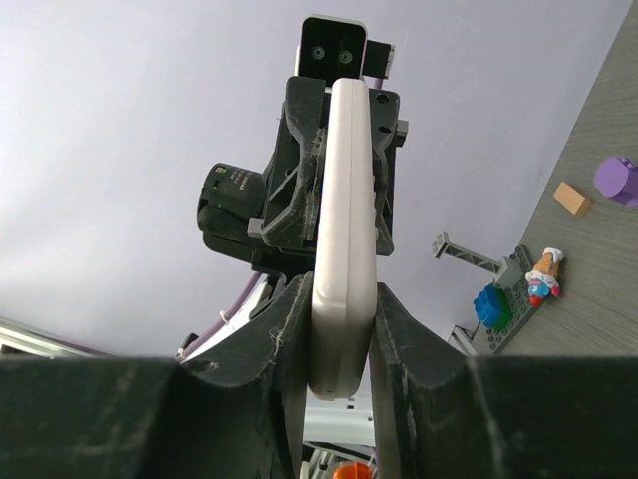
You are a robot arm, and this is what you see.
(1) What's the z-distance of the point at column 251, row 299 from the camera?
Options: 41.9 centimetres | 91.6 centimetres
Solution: 41.9 centimetres
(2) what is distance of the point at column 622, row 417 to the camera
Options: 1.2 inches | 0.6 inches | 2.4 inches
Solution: 1.2 inches
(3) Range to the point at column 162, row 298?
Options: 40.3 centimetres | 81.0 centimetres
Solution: 81.0 centimetres
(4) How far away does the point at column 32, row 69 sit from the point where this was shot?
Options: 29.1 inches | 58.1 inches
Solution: 29.1 inches
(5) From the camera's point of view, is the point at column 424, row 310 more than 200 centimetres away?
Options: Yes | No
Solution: No
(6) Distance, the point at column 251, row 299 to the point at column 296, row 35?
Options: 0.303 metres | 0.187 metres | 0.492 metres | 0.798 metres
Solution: 0.492 metres
